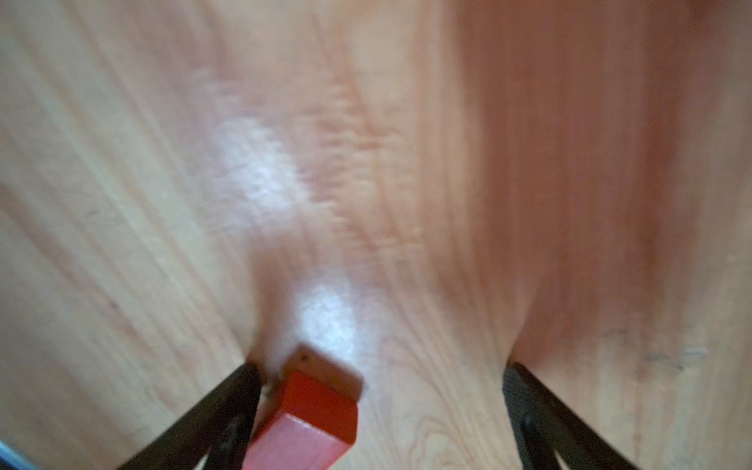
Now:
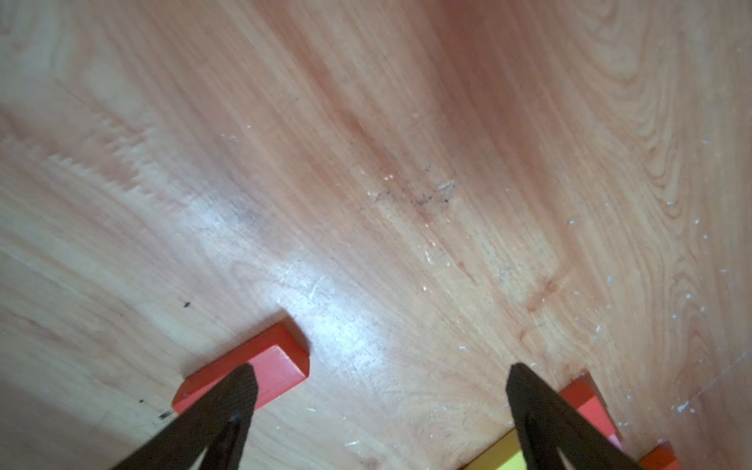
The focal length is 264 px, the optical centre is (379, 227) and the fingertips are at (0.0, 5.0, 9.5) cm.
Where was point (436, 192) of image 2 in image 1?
[677, 354]
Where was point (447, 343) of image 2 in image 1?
out of view
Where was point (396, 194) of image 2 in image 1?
[630, 338]
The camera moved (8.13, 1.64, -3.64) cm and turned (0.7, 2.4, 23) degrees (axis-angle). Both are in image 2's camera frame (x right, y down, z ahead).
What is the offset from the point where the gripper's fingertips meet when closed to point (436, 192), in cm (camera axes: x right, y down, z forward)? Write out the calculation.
In image 1: (677, 354)
Lens distortion: small
With the camera's turn undone = (677, 354) rotated by (-0.7, -2.4, -23) degrees = (679, 233)
Disparity in x = 679 - 436 = 243 px
Pixels from centre = 679 - 379 = 300 px
Depth = (focal length * move right - pixels from centre * move ahead) / disparity = (264 * 8.13 - 300 * (-3.64)) / 243 = (2146.32 - (-1092)) / 243 = 3238.32 / 243 = 13.3 cm
Right of the camera = (x - centre x) * depth / focal length = (436 - 379) * 13.3 / 264 = 2.9 cm
Down from the camera = (y - centre y) * depth / focal length = (192 - 227) * 13.3 / 264 = -1.8 cm
From the fingertips = (right, down, depth) - fingertips = (2.9, -1.8, 13.3) - (0.0, 5.0, 9.5) = (2.9, -6.8, 3.8) cm
Between the fingers? no
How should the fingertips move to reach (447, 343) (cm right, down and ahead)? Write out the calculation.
In image 1: out of view, so can't triangulate
Depth by eye ~ 16.8 cm
Right of the camera ~ 4.3 cm
Down from the camera ~ 6.9 cm
From the fingertips = (right, down, depth) - fingertips = (4.3, 6.9, 16.8) - (0.0, 5.0, 9.5) = (4.3, 1.9, 7.3) cm
Between the fingers? no
